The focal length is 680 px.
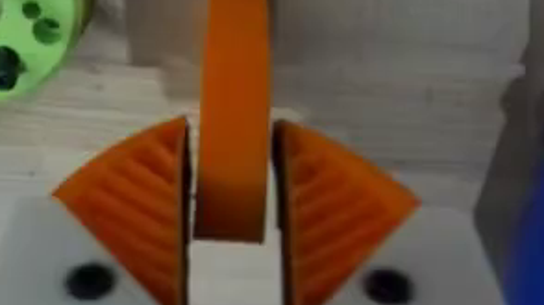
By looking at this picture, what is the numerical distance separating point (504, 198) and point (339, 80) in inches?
3.75

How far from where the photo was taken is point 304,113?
0.872 feet

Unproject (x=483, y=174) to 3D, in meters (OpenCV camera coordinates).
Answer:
(0.087, 0.009, 0.289)

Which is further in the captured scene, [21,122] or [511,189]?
[511,189]

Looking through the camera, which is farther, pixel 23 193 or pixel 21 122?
pixel 23 193

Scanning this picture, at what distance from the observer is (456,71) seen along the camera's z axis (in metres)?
0.257

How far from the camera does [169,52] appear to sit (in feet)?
0.810

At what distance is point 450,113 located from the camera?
269 millimetres

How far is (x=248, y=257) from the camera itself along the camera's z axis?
316 mm

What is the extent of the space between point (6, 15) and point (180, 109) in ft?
0.250

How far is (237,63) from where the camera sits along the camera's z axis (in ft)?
0.675

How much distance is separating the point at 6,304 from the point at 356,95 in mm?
174

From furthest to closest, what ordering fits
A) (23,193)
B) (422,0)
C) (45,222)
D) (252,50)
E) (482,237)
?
(482,237) > (23,193) > (422,0) > (252,50) > (45,222)

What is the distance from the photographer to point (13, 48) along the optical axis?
0.722 feet

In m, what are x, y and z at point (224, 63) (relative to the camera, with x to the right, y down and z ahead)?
(-0.015, -0.027, 0.206)

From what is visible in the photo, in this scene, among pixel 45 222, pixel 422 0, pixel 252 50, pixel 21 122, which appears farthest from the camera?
pixel 21 122

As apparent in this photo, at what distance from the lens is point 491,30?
246mm

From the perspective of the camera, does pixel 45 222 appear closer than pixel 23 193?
Yes

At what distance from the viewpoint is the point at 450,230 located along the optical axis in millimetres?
139

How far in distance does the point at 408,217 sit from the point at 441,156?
146mm

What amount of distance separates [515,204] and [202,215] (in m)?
0.163

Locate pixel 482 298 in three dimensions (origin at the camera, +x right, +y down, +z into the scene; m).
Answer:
(0.036, 0.025, 0.123)

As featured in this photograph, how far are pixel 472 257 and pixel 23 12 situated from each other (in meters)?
0.157
